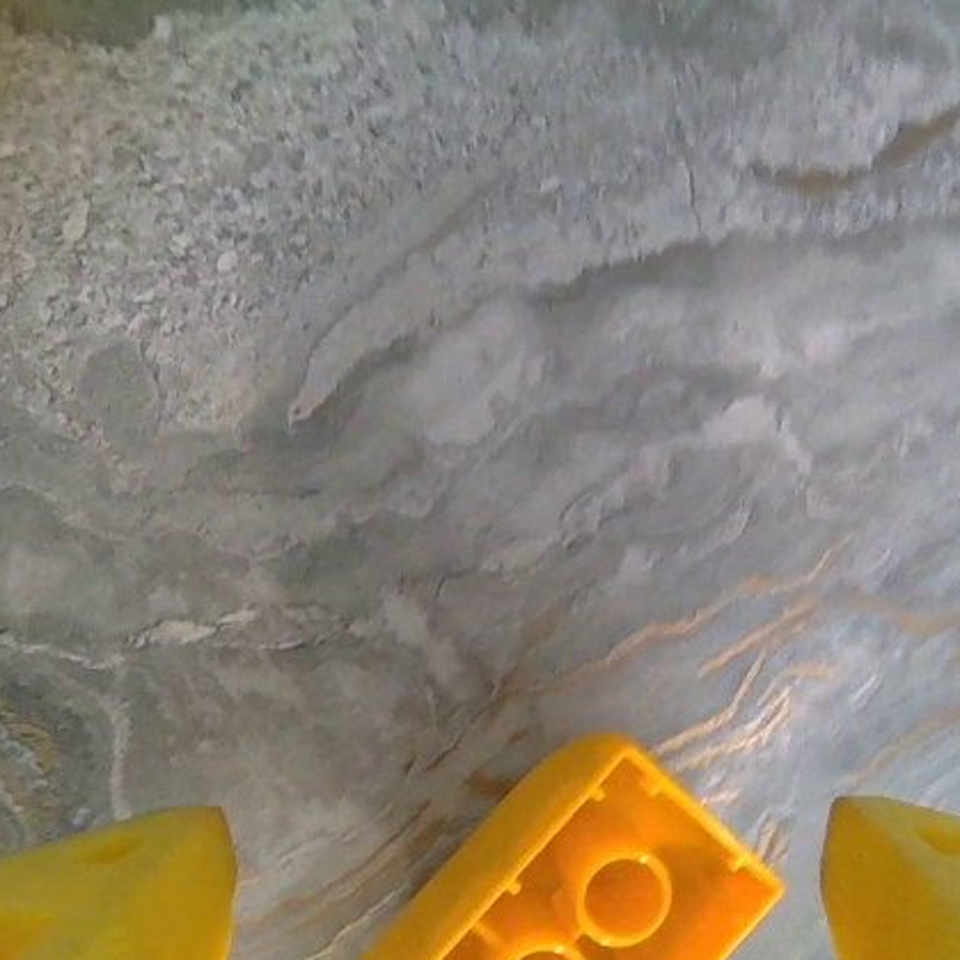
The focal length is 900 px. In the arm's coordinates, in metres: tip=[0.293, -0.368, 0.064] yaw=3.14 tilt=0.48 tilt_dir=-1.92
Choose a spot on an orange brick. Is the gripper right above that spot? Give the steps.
Orange brick: pixel (557, 938)
Spot straight below the gripper: (472, 747)
Offset right in the image: about 0.009 m
Offset up in the image: about -0.021 m
Image right, in the arm's axes = (cos(yaw), sin(yaw)) = (cos(3.14), sin(3.14)) = (-1.000, 0.002)
Image up, in the arm's axes = (-sin(yaw), cos(yaw)) = (-0.002, -1.000)
Move = offset right * image right + offset up * image up = 0.009 * (-1.000, 0.002) + (-0.021) * (-0.002, -1.000) = (-0.009, 0.021) m
Goal = tip + move = (0.293, -0.368) + (-0.009, 0.021) = (0.284, -0.347) m
Distance to move = sqrt((-0.009)^2 + 0.021^2) = 0.023 m
Lined up (within 0.02 m)? 0.023 >= 0.02, so no
